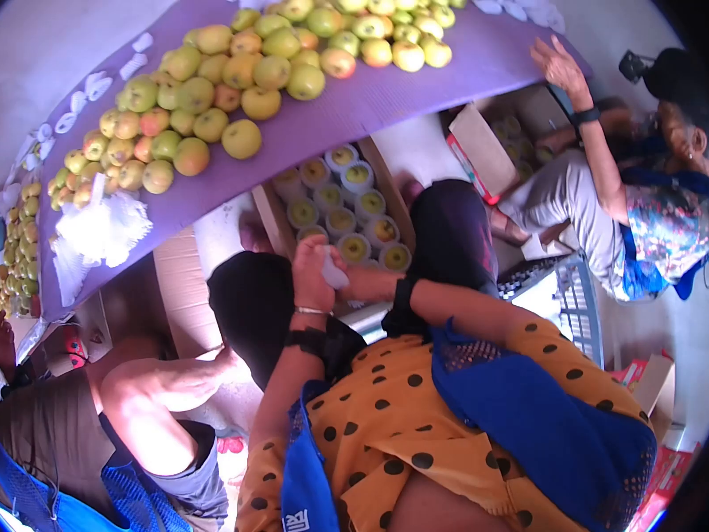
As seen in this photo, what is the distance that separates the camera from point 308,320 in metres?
0.386

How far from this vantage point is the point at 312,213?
74.0 cm

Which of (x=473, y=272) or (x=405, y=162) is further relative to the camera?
(x=405, y=162)

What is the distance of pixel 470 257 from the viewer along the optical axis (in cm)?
38.2

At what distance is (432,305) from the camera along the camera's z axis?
0.375 metres

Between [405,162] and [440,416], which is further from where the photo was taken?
[405,162]

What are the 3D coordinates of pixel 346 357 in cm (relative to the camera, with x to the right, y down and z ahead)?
(-1.0, 13.4, 38.5)

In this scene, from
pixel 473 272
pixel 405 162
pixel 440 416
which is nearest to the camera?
pixel 440 416

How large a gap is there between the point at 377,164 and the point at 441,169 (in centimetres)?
35.3

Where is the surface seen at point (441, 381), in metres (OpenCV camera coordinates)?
(0.082, 0.106, 0.227)

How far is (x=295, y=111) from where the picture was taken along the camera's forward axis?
1.354 feet

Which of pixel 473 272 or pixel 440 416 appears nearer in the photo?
pixel 440 416

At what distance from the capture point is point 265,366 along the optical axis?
1.375 feet

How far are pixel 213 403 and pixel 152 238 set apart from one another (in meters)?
0.678

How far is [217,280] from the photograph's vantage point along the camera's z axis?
404 mm

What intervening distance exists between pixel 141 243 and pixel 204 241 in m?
0.447

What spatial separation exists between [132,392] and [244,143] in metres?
0.433

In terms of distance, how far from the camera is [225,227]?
835mm

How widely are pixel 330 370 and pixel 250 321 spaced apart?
0.154 meters

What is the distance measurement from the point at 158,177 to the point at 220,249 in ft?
1.658

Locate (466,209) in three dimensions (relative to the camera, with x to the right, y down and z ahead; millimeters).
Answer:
(177, -87, 395)

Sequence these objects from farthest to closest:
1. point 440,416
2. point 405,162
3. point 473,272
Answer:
point 405,162, point 473,272, point 440,416

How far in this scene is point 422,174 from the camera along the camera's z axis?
0.852m
